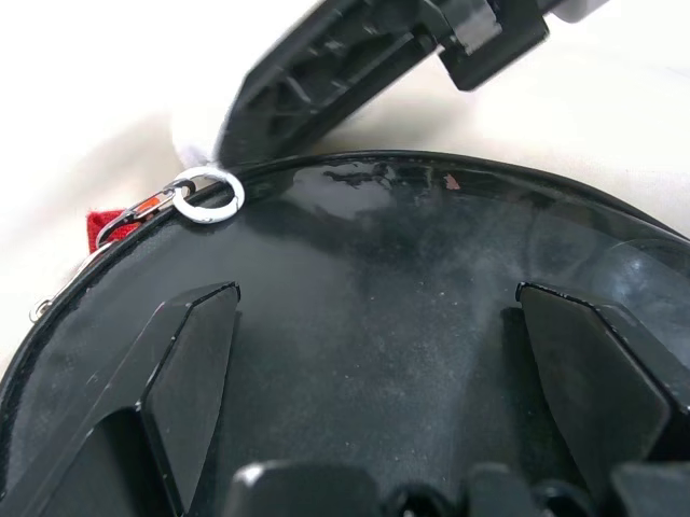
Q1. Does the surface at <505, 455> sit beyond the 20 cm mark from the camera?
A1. No.

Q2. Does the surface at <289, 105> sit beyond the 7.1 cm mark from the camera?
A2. Yes.

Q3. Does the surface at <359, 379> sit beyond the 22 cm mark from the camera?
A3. No.

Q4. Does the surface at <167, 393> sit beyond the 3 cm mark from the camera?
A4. Yes.

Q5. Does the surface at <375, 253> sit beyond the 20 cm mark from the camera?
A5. No.

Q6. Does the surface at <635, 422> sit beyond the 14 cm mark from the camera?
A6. No.

